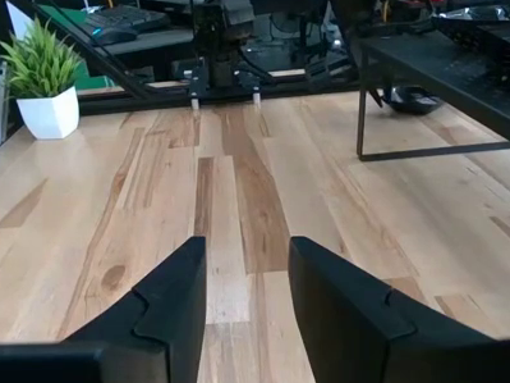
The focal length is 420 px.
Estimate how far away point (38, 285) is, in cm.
35.0
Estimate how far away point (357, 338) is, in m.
0.068
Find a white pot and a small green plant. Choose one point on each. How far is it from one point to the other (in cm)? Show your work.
White pot: pixel (50, 115), depth ≈ 61.9 cm
Small green plant: pixel (45, 63), depth ≈ 58.2 cm
Difference across the image ≈ 6.8 cm
Depth difference = 61.9 - 58.2 = 3.7 cm
Total distance = √(difference across the image² + depth difference²) = √(6.8² + 3.7²) = 7.7 cm
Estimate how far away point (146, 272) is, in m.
0.353
